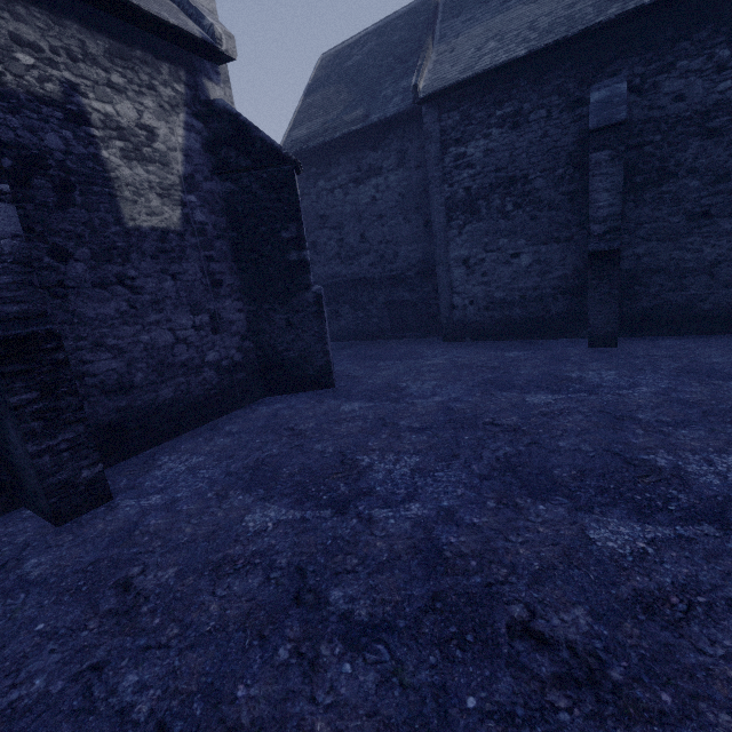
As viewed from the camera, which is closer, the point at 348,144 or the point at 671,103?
the point at 671,103

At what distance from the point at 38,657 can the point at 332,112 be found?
15.2m

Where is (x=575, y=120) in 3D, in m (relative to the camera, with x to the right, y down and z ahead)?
(5.01, -5.86, 8.74)

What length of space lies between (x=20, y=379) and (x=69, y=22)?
17.5 ft

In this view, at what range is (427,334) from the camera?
1308 centimetres

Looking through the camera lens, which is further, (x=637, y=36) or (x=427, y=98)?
(x=427, y=98)

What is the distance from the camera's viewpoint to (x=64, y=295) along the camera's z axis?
5.30 m

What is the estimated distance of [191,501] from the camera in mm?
4477

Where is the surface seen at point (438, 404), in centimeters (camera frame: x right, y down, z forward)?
(130, 69, 655)

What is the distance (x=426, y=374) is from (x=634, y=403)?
4035 mm

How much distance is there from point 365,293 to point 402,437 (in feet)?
30.2

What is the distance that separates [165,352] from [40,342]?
2.43m

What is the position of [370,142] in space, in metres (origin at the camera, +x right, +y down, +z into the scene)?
(0.13, -7.41, 12.13)

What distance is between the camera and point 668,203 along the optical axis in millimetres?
8281

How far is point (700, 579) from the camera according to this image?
2553mm

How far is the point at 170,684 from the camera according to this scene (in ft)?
7.69

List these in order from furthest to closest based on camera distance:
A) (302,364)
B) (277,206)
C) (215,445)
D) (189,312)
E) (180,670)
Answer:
(302,364) > (277,206) > (189,312) > (215,445) > (180,670)

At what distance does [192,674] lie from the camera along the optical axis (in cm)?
239

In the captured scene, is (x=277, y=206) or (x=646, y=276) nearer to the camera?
(x=277, y=206)

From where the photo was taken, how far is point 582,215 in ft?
30.1

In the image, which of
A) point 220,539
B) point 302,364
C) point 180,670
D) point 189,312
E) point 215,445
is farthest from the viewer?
point 302,364

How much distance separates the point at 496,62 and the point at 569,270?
5395 millimetres

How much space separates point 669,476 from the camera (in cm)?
370
